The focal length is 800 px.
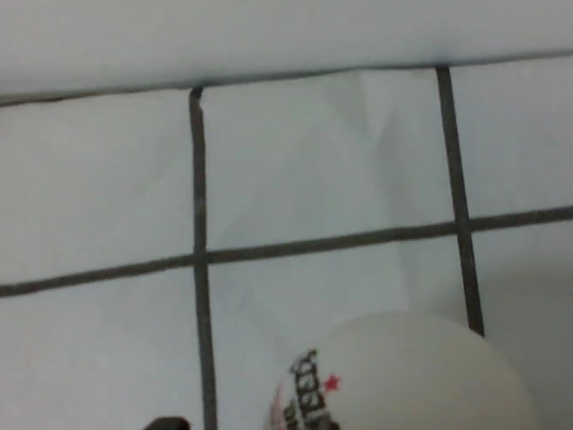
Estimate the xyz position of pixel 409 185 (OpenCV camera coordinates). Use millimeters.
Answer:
(22, -5, 142)

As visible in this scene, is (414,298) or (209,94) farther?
(209,94)

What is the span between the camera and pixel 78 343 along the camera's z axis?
14.7 cm

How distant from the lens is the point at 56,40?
6.21 inches

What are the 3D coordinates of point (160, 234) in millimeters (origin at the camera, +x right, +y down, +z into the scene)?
(-23, 4, 150)

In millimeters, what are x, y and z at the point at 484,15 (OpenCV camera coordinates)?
(35, -35, 140)

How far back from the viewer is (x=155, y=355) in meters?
0.14

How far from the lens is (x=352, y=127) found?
0.485 feet

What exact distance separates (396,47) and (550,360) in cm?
6.3

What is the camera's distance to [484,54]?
0.15m

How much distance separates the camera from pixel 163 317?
0.475ft

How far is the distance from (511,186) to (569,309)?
0.02 m

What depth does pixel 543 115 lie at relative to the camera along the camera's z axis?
140mm

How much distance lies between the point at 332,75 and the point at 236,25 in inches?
0.77

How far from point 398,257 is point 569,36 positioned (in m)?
0.05

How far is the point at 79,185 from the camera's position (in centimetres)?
15.7

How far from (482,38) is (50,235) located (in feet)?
0.29

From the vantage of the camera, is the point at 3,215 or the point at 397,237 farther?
the point at 3,215

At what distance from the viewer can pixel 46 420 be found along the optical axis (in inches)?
5.67
